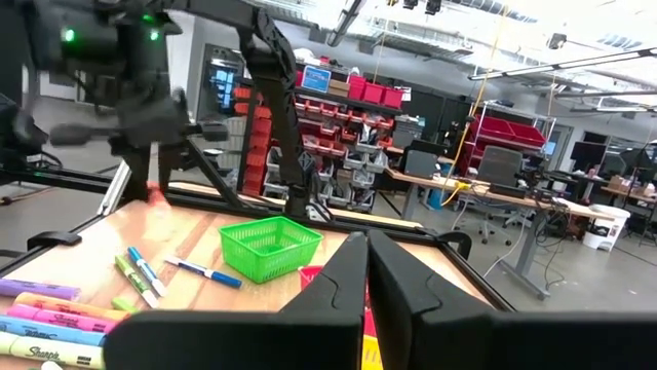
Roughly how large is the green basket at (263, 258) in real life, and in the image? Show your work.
Actual span ~ 16.3 cm
Edges: (223, 258), (320, 239)
Apparent span = sqrt((320 - 223)**2 + (258 - 239)**2) = 99 px
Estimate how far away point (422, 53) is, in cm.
449.1
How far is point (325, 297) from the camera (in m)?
0.063
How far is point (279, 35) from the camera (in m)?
0.545
